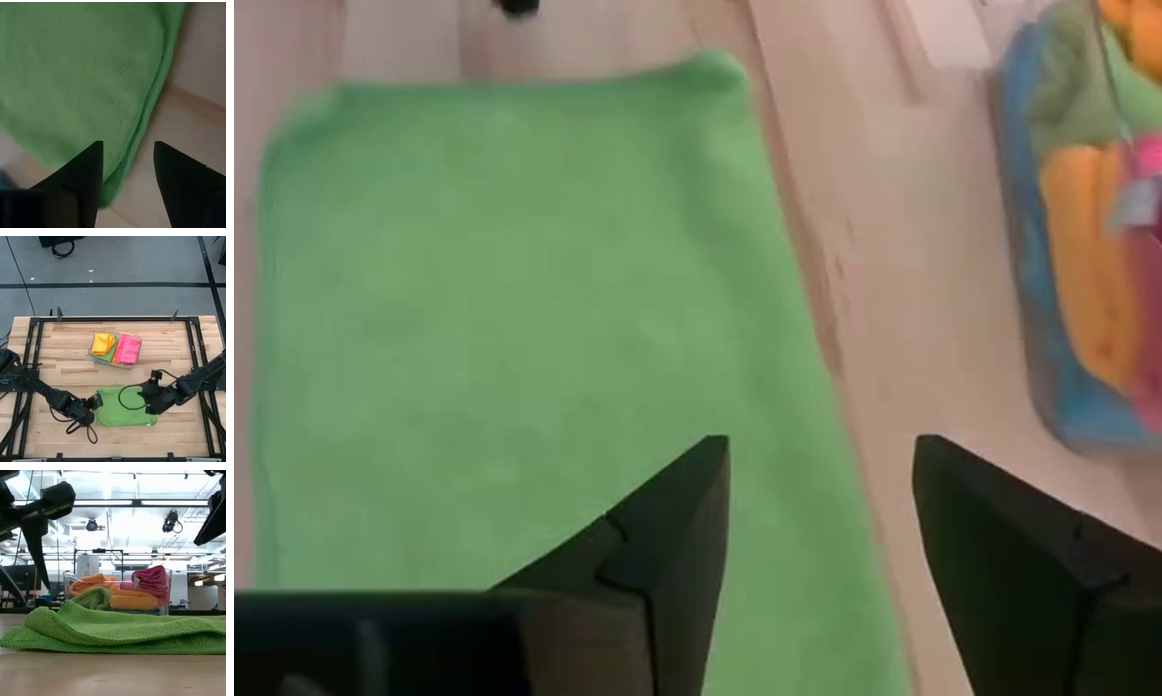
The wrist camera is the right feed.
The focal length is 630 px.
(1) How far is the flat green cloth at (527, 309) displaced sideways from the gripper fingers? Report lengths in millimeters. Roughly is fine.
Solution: left: 103
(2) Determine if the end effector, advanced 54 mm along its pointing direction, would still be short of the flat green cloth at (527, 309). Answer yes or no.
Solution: yes
